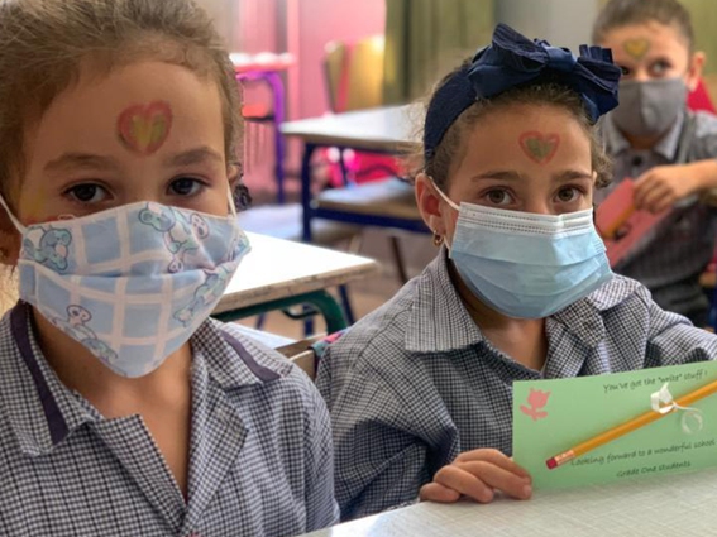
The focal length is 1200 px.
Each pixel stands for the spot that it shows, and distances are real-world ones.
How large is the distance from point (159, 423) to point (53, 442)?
0.45ft

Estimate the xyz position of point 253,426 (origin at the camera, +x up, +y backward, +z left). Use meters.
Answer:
(-0.17, -1.32, 0.12)

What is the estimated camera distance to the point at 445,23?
5579 mm

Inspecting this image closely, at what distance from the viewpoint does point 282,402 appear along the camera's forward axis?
135 cm

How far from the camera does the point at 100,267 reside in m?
1.19

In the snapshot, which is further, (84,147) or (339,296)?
(339,296)

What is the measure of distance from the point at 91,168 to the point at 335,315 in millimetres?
1330

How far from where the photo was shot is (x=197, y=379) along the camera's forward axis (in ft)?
4.27

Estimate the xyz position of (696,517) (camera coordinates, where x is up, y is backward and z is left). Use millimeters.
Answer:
(-247, -1198, -334)

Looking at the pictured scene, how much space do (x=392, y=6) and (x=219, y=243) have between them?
4581 millimetres

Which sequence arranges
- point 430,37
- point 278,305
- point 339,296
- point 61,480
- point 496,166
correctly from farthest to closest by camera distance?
point 430,37 > point 339,296 > point 278,305 > point 496,166 > point 61,480

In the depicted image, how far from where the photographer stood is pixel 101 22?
1238 mm

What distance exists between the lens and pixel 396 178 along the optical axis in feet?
15.0

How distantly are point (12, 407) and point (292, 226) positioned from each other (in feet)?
10.3

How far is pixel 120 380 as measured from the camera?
49.9 inches

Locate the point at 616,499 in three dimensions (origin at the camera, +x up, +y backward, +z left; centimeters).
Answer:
(-24, -124, -27)

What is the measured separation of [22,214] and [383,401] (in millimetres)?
599

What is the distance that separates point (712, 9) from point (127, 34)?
12.7 ft

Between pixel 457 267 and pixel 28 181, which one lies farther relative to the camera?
pixel 457 267

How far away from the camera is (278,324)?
5465 millimetres

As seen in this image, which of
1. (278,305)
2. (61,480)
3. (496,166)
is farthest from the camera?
(278,305)

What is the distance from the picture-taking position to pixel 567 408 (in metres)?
1.27

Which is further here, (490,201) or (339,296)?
(339,296)
